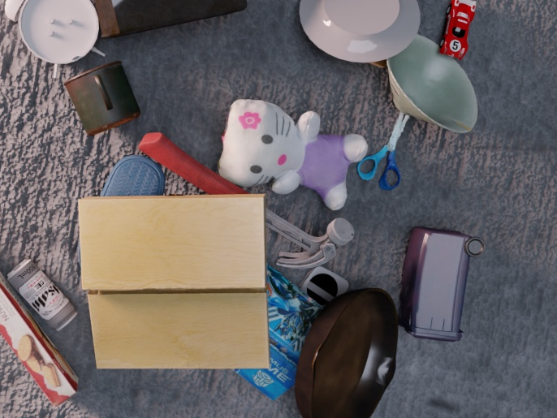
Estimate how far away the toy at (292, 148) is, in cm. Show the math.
Edge pixels: (226, 121), (364, 156)
Actual size parallel to the image plane: about 20.4 cm
Apparent size = sqrt((364 - 226)^2 + (156 - 121)^2) = 142 px
Focal length: about 750 px
Depth = focal length * actual size / apparent size = 750 * 20.4 / 142 = 107.7 cm
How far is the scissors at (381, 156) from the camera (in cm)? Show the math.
Edge pixels: (399, 113), (388, 190)
Actual size parallel to the image plane: about 11.8 cm
Apparent size = sqrt((399 - 388)^2 + (190 - 113)^2) = 78 px
Depth = focal length * actual size / apparent size = 750 * 11.8 / 78 = 113.5 cm
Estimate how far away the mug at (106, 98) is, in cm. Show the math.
Edge pixels: (91, 69), (115, 127)
Actual size parallel to the image plane: about 8.6 cm
Apparent size = sqrt((115 - 91)^2 + (127 - 69)^2) = 63 px
Depth = focal length * actual size / apparent size = 750 * 8.6 / 63 = 102.4 cm
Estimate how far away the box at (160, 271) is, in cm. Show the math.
Edge pixels: (81, 280), (265, 280)
Actual size parallel to the image plane: about 25.2 cm
Apparent size = 265 - 81 = 184 px
Depth = focal length * actual size / apparent size = 750 * 25.2 / 184 = 102.7 cm
